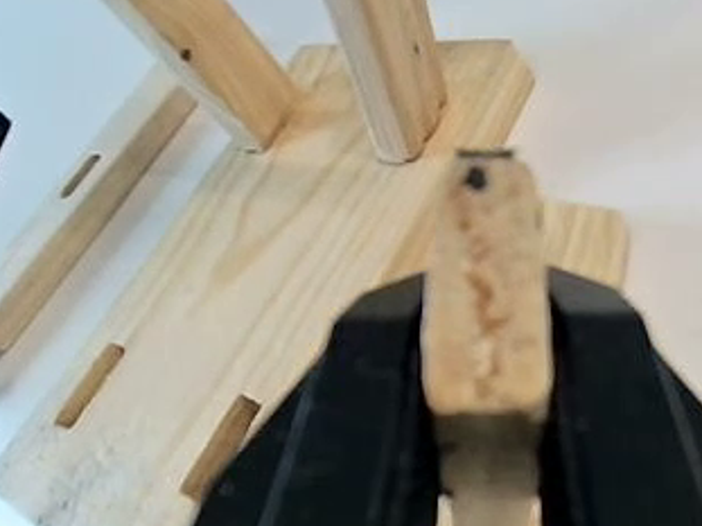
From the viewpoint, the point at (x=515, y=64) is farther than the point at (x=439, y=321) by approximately 19 cm.
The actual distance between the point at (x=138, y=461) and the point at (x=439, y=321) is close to 21 cm.
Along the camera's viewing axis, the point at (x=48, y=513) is 26 cm out.
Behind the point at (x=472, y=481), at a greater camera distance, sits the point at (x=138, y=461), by 17 cm.
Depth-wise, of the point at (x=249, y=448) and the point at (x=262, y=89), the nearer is the point at (x=249, y=448).
